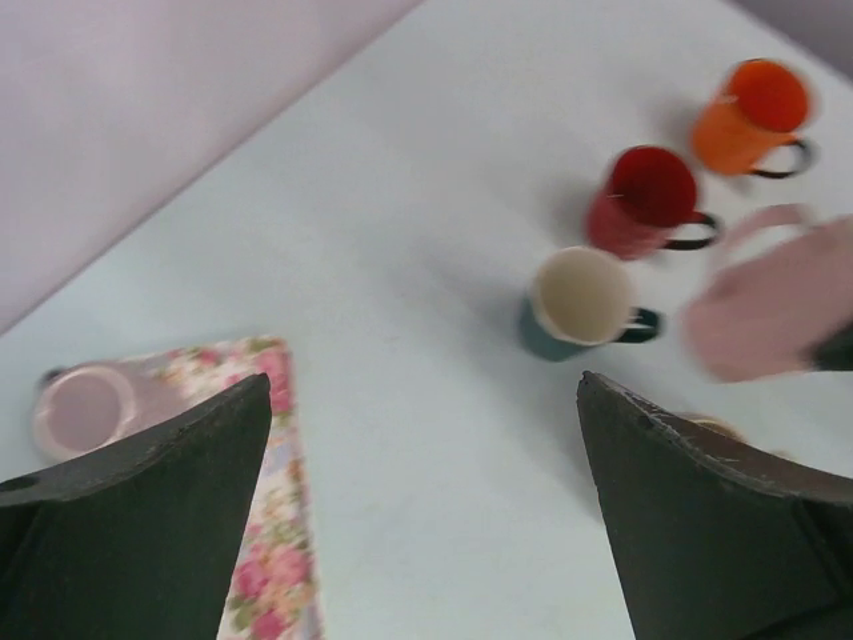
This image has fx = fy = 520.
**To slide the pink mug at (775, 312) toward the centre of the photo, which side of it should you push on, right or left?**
right

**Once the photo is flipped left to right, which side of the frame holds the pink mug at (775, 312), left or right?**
left

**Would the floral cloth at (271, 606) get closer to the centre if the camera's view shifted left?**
yes

